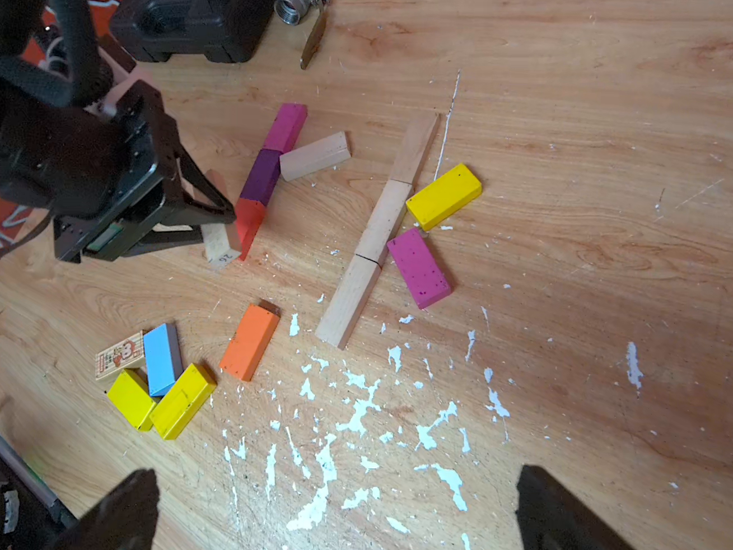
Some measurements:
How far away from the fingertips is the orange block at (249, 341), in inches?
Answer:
About 10.2 inches
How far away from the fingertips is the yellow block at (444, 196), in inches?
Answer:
About 10.8 inches
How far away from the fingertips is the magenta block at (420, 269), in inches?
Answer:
About 9.1 inches
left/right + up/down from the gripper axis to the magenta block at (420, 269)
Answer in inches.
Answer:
Right: 2.6 inches, down: 1.9 inches
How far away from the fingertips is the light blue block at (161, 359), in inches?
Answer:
About 12.7 inches
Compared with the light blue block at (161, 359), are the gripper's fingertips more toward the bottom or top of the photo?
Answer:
Bottom
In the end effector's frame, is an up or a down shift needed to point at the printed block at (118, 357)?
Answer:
Down
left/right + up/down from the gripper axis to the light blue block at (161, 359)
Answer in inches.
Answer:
Left: 6.9 inches, down: 5.7 inches
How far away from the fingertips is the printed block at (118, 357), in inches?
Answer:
About 14.5 inches
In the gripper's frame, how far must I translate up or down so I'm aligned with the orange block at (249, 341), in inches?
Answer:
Down: 4.5 inches
